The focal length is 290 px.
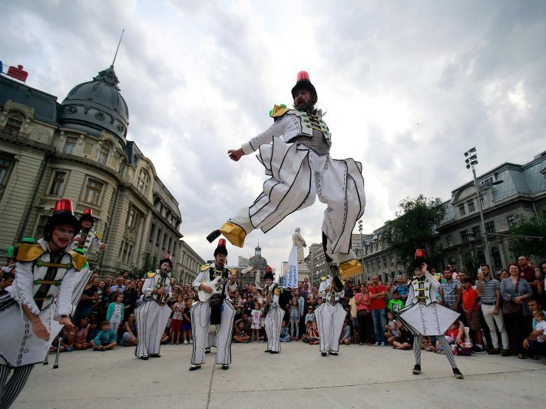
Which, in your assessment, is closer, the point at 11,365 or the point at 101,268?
the point at 11,365

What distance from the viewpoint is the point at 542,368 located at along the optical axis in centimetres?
428

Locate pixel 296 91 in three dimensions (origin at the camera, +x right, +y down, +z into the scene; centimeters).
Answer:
(32, -154, 395)

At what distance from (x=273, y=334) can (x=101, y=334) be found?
4.51 m

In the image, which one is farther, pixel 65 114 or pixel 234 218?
pixel 65 114

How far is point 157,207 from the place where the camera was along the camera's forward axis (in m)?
40.2

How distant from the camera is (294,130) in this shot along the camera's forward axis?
3.40 metres

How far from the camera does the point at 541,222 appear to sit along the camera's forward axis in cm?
2418

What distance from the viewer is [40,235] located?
75.9ft

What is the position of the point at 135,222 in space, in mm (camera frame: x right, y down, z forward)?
(-15514, 2076, 33296)

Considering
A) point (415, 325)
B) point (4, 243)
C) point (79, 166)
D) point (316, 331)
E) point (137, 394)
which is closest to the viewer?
point (137, 394)

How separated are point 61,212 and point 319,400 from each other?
2970mm

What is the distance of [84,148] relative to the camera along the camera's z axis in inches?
1034

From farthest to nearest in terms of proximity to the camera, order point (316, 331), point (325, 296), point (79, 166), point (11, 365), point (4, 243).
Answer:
point (79, 166) > point (4, 243) > point (316, 331) > point (325, 296) > point (11, 365)

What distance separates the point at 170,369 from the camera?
4430mm

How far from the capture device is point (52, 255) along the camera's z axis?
2748mm

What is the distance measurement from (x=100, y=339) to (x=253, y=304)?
5195mm

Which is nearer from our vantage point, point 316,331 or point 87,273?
point 87,273

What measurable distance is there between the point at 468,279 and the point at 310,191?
20.8 ft

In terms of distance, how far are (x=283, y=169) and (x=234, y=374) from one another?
2.86 m

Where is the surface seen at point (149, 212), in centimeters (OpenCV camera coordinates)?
(-1509, 102, 3597)

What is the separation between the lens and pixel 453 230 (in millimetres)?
38589

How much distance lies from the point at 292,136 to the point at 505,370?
456cm
